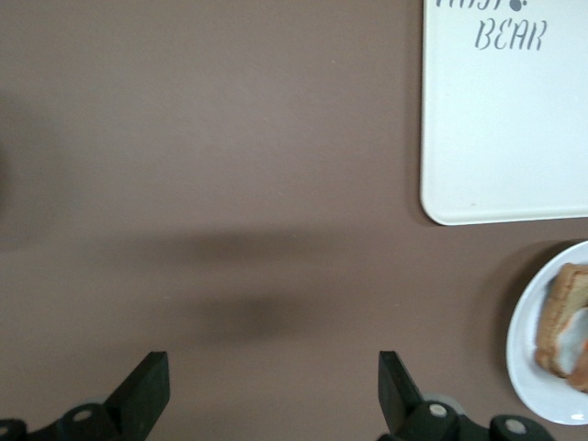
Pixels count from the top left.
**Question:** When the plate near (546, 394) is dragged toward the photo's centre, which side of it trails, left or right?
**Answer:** Right.

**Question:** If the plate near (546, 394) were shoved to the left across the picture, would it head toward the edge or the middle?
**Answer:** The middle.

